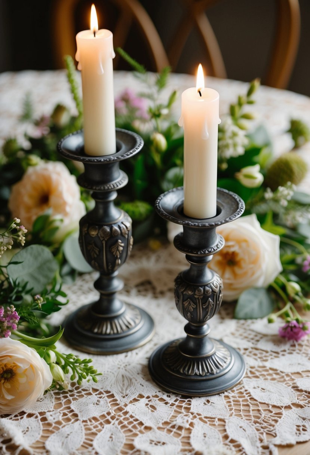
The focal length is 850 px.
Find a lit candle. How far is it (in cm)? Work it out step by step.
Pixel: (200, 149)
Endpoints: (200, 65), (200, 217)
Apparent span = 217 - 65 = 152 px
Real span ≈ 10.8 cm
Depth = focal length × real span / apparent span = 850 × 10.8 / 152 = 60.4 cm
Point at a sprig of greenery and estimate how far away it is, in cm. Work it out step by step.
Pixel: (74, 85)
Endpoints: (67, 55), (80, 122)
Apparent span = √((80 - 67)² + (122 - 55)²) = 68 px
Real span ≈ 6.6 cm
Depth = focal length × real span / apparent span = 850 × 6.6 / 68 = 82.5 cm
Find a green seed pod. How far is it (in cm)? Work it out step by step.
Pixel: (286, 171)
Endpoints: (264, 183), (304, 160)
Apparent span = √((304 - 264)² + (183 - 160)²) = 46 px
Real span ≈ 4.6 cm
Depth = focal length × real span / apparent span = 850 × 4.6 / 46 = 85.0 cm
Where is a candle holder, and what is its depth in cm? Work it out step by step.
Pixel: (106, 252)
Endpoints: (110, 352), (117, 128)
Apparent span = √((117 - 110)² + (352 - 128)²) = 224 px
Real span ≈ 18.4 cm
Depth = focal length × real span / apparent span = 850 × 18.4 / 224 = 69.8 cm
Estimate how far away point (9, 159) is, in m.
0.879
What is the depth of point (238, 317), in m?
0.723
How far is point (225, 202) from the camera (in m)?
0.636
